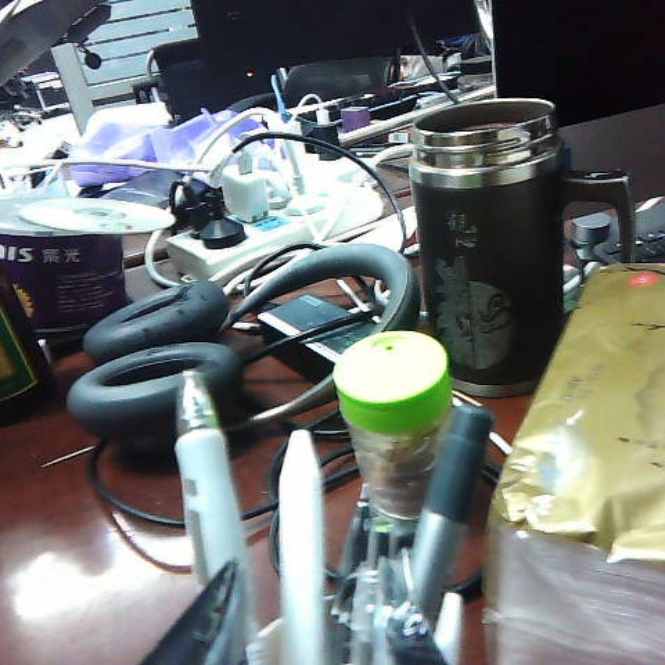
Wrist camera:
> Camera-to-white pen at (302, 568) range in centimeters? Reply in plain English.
The white pen at (302, 568) sits about 14.3 cm away.
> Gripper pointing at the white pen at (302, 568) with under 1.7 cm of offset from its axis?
No.
